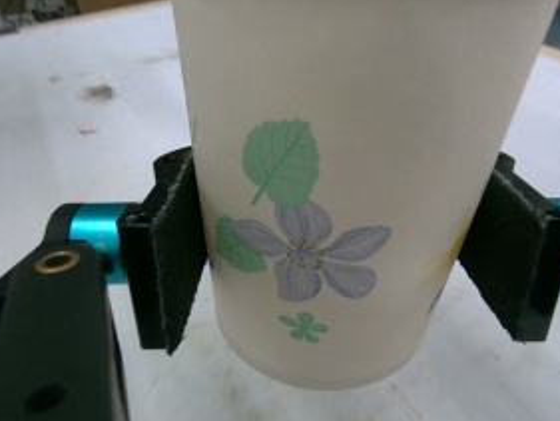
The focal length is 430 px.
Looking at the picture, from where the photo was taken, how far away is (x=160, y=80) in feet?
1.12

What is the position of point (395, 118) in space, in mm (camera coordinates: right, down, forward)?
(17, -13, 61)

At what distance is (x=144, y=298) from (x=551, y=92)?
0.34 m

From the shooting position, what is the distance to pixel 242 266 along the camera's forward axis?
8.8 centimetres

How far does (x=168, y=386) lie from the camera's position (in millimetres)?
156

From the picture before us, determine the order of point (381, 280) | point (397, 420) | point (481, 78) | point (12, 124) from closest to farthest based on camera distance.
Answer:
point (481, 78) < point (381, 280) < point (397, 420) < point (12, 124)

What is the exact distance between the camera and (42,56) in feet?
1.25

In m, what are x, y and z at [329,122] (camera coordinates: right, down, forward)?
(0.007, -0.013, 0.063)

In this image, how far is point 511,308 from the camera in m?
0.08

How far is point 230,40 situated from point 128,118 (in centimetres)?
25.7

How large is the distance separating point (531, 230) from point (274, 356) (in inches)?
2.26

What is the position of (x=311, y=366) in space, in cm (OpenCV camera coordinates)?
(0.7, 3.4, 9.4)

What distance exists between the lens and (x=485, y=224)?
0.09m

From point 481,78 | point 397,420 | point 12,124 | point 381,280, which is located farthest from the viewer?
point 12,124

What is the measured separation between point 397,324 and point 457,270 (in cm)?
11.4

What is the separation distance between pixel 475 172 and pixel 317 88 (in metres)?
0.03

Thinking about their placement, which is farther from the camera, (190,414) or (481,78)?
(190,414)

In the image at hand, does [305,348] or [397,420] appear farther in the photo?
[397,420]

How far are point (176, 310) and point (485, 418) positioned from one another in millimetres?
117

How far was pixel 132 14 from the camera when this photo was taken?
46.1 centimetres

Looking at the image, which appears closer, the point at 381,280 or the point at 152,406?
the point at 381,280

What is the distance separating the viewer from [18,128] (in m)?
0.29

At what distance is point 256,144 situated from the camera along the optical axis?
7.0 centimetres
